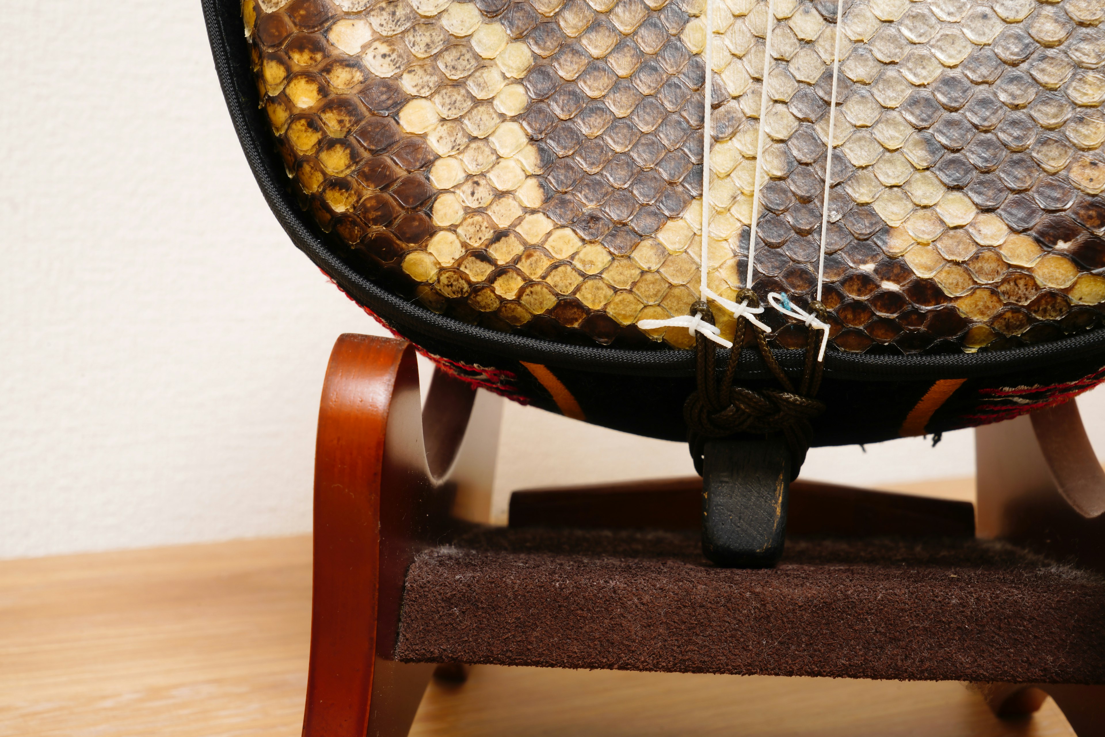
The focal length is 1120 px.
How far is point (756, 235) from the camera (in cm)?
18.7
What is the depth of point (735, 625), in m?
0.190
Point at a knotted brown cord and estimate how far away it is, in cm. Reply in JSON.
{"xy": [747, 402], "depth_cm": 19.1}
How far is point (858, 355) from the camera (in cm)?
18.7
